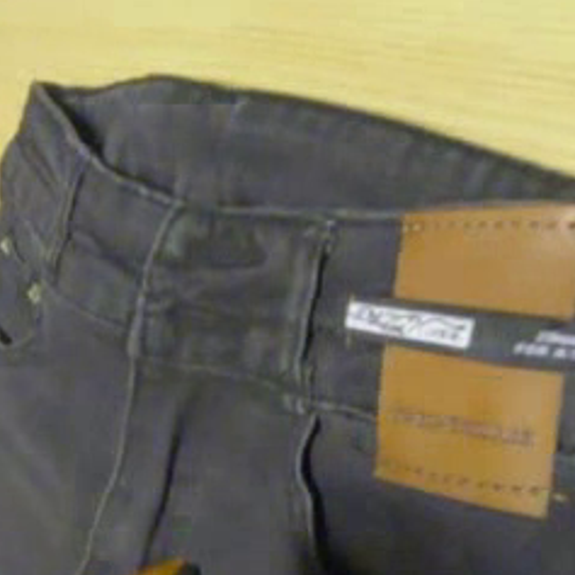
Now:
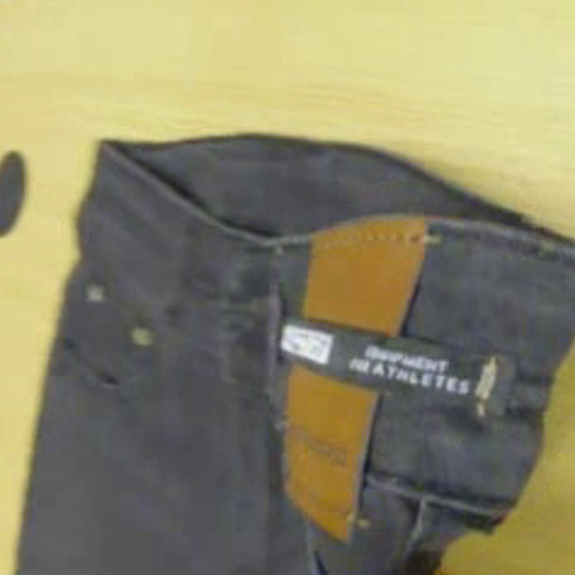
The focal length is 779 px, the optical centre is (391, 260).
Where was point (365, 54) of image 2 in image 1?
out of view
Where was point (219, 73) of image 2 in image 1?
[153, 13]
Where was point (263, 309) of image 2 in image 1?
[142, 253]
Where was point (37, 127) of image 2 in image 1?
out of view
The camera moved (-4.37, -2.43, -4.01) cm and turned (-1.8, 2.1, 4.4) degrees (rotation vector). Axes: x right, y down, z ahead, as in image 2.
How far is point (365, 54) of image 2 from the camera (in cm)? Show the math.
In image 1: out of view, so can't triangulate
Depth ≈ 29.2 cm
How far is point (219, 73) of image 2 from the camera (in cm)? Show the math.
In image 1: (153, 13)
Lens distortion: too large to triangulate
Depth ≈ 33.9 cm
